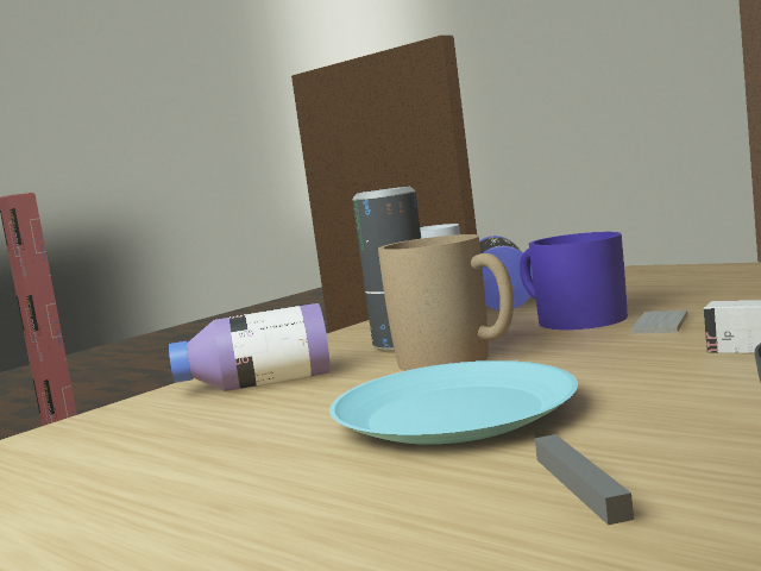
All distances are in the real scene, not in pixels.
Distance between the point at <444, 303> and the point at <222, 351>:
166mm
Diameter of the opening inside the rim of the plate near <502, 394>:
141mm
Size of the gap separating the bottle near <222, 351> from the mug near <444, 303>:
49mm
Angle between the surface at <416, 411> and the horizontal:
0°
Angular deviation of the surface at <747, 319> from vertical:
0°
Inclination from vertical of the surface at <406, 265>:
0°
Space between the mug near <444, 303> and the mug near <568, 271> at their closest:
75mm
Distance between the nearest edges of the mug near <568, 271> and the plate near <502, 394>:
148mm
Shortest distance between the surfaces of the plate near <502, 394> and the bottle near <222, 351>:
78mm
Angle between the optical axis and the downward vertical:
82°
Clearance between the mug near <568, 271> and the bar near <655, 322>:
14mm
